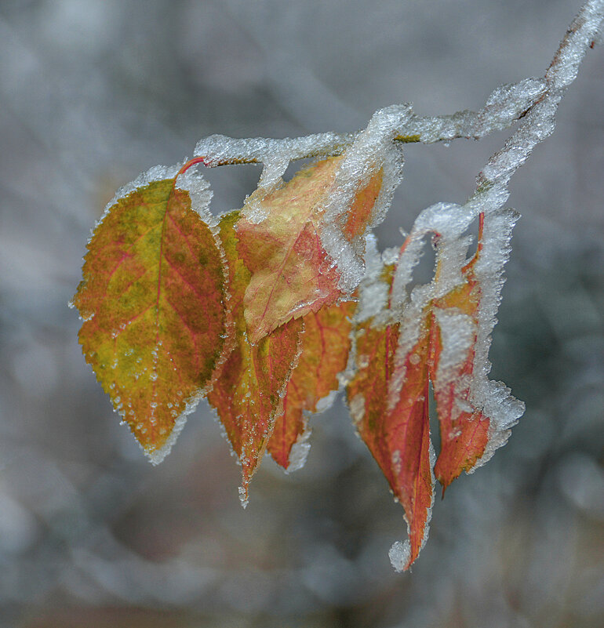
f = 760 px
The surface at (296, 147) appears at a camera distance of 4.5 inches.
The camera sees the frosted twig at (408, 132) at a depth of 4.3 inches.
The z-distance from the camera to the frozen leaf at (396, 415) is 4.4 inches.
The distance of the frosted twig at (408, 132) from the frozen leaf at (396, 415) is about 1.6 inches.
